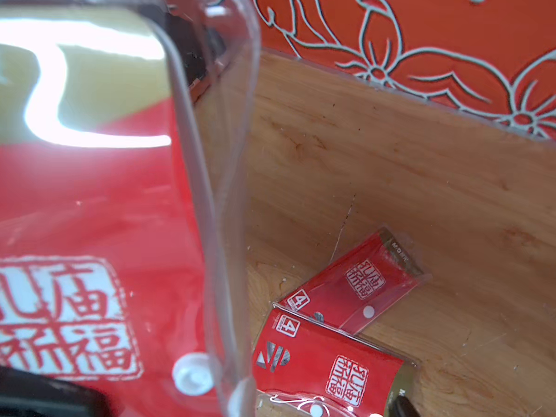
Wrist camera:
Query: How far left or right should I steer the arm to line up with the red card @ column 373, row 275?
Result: 5.5 centimetres to the right
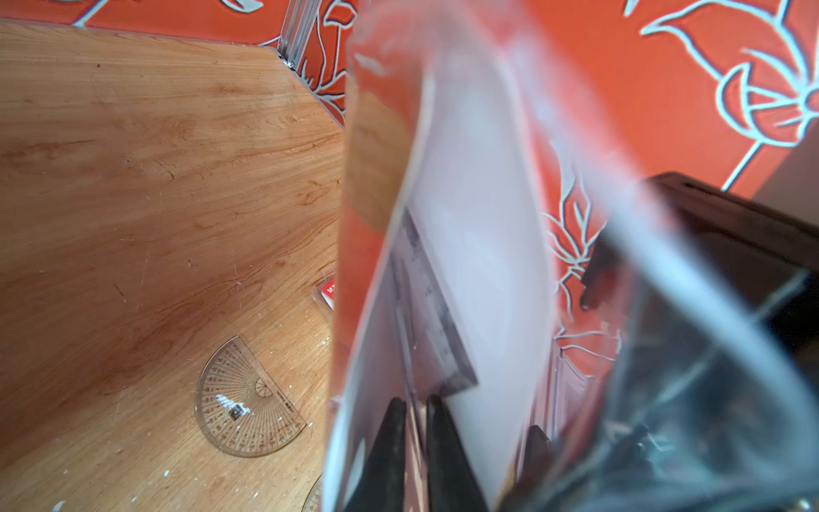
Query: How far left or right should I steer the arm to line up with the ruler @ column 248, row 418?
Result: 13.7 centimetres to the left
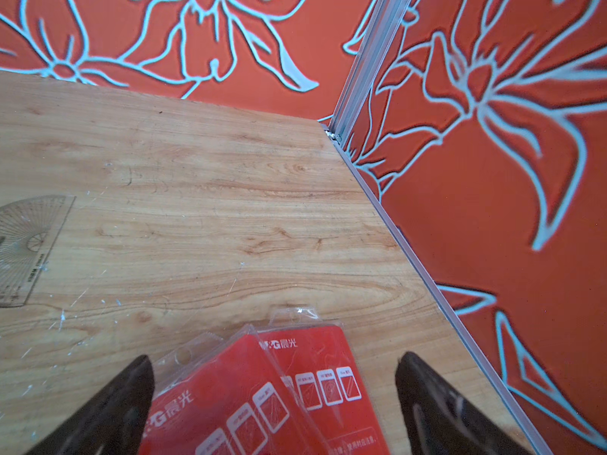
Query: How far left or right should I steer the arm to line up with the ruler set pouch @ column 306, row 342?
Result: 2.0 centimetres to the right
